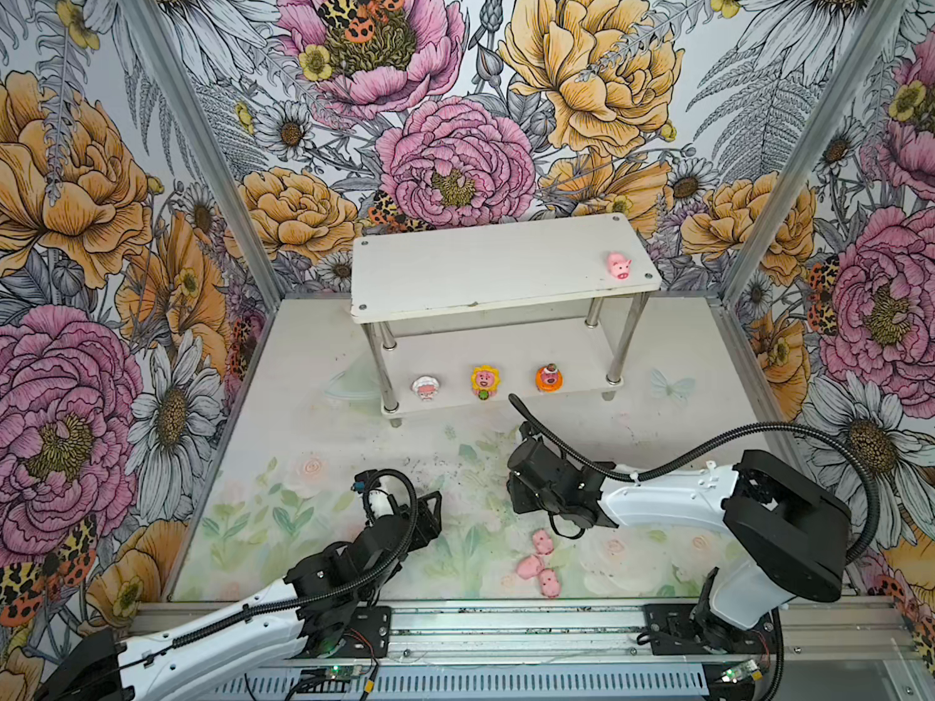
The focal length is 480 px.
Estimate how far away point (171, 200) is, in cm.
85.3
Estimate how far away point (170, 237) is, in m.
0.851
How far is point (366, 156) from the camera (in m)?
0.977
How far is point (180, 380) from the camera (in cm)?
87.9
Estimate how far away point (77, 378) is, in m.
0.656
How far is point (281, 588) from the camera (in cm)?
59.4
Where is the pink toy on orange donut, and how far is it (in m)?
(549, 379), 0.935 m
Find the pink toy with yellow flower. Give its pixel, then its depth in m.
(485, 379), 0.931 m
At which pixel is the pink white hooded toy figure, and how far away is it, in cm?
(425, 386), 90.9 cm
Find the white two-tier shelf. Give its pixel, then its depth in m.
(548, 310), 1.211 m
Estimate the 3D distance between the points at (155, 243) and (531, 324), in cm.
74.2
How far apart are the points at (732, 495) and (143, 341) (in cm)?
87.9
